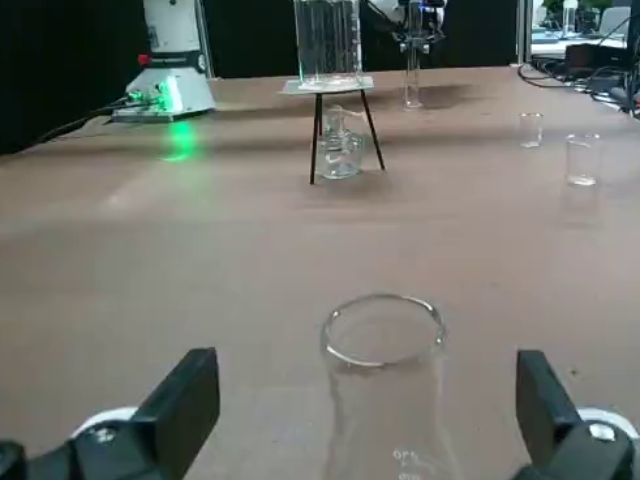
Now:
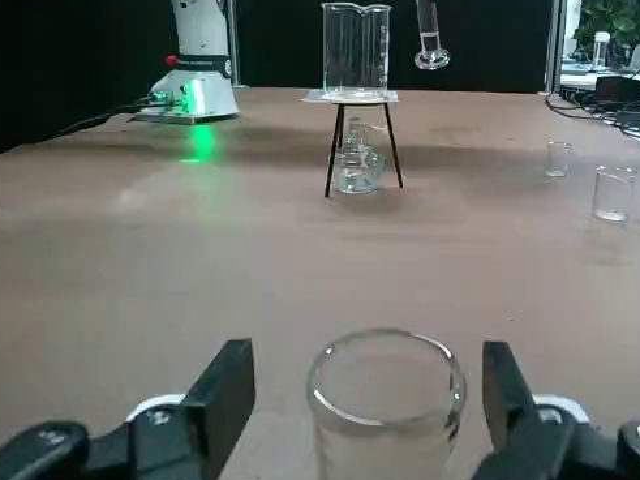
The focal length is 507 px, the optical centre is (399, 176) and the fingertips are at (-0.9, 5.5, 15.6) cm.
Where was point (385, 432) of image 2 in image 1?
[384, 371]
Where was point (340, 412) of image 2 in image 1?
[350, 360]
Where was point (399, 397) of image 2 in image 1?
[394, 354]
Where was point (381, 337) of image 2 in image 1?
[376, 300]
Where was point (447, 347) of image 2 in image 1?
[430, 304]
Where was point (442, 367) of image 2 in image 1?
[429, 323]
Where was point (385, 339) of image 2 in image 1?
[379, 302]
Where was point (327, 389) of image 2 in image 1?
[337, 343]
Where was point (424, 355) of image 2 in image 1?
[413, 313]
